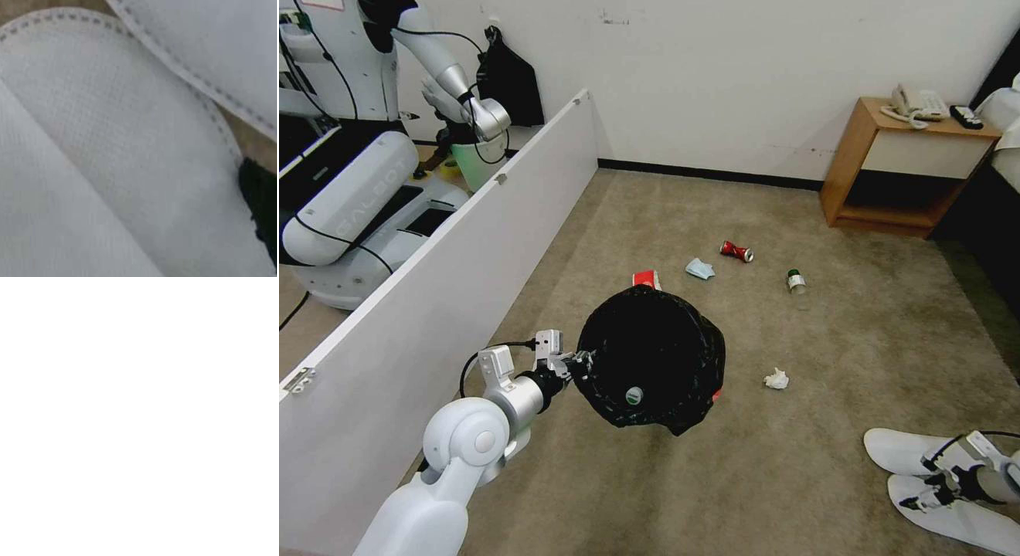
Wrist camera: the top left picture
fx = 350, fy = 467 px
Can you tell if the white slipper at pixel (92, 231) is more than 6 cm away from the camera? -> yes
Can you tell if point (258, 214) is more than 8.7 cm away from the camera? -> yes
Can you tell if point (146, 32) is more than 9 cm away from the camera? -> yes
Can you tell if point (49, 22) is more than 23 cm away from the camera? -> no
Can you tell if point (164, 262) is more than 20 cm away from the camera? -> no
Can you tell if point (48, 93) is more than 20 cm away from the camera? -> no
